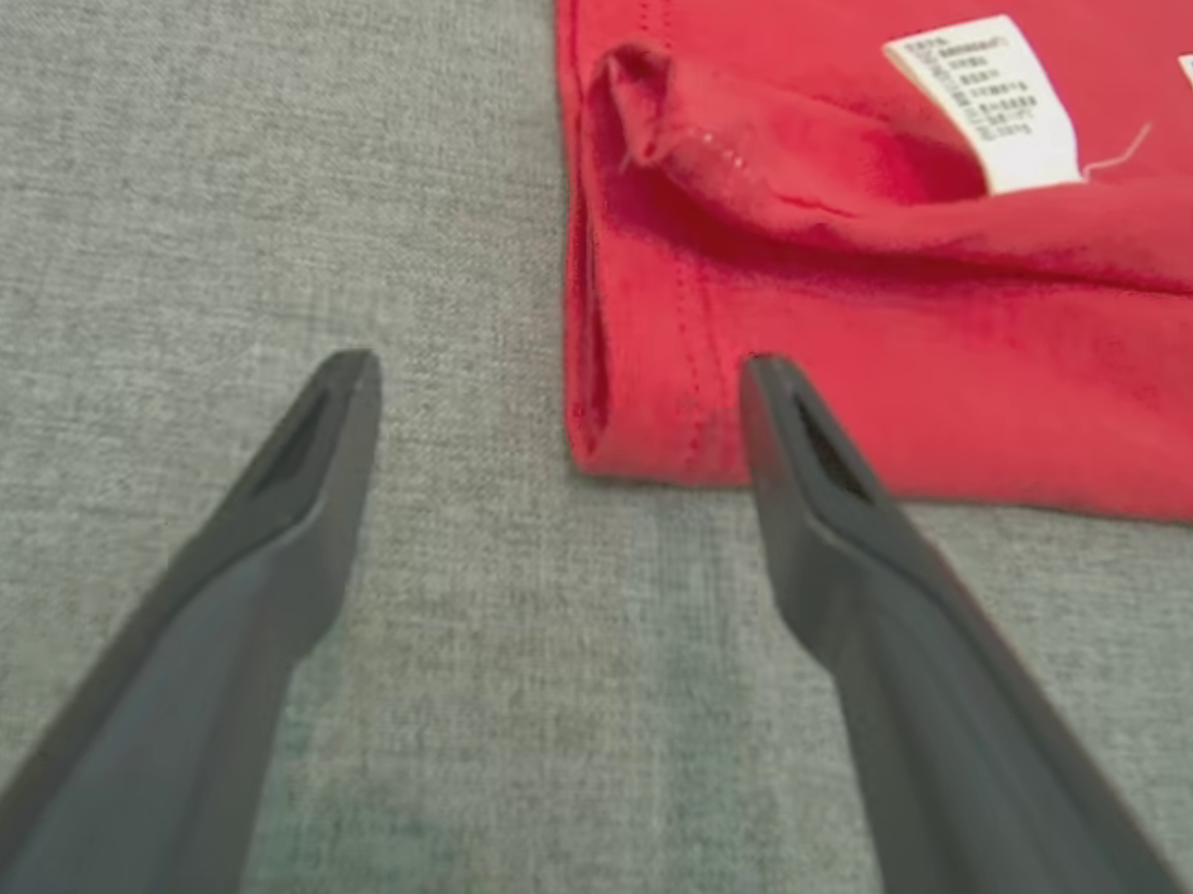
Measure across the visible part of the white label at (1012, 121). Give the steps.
True size ≈ 3.3 cm
Edges: (941, 28), (1060, 183)
Apparent size = √((1060 - 941)² + (183 - 28)²) = 195 px
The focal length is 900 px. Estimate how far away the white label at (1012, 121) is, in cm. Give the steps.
Depth = focal length × true size / apparent size = 900 × 3.3 / 195 = 15.2 cm
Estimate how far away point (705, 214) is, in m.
0.140
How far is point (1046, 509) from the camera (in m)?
0.140
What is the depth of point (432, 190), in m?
0.138
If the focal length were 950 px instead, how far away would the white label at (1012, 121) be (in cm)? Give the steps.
Depth = focal length × true size / apparent size = 950 × 3.3 / 195 = 16.1 cm
